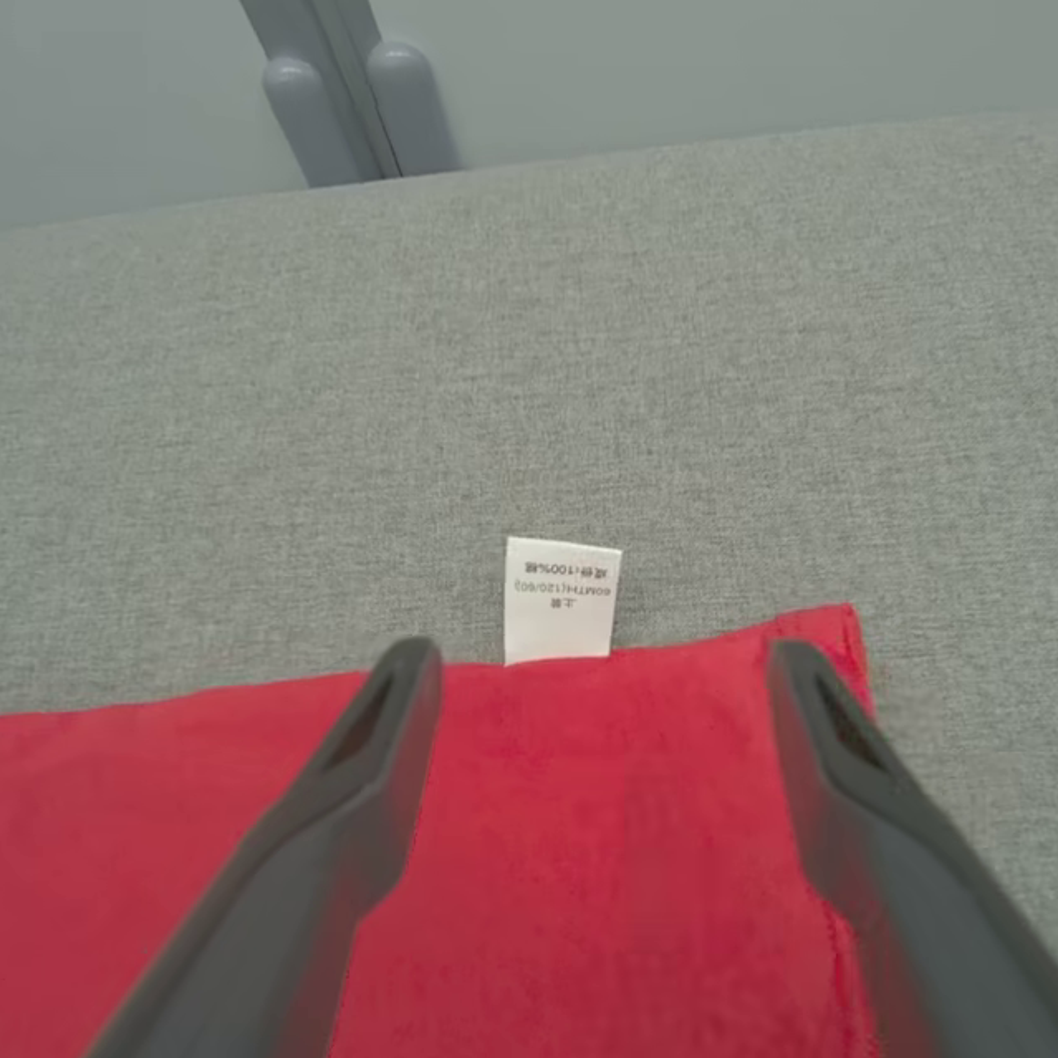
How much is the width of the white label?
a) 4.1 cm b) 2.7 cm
b)
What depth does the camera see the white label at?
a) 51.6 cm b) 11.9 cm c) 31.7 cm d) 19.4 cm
d)
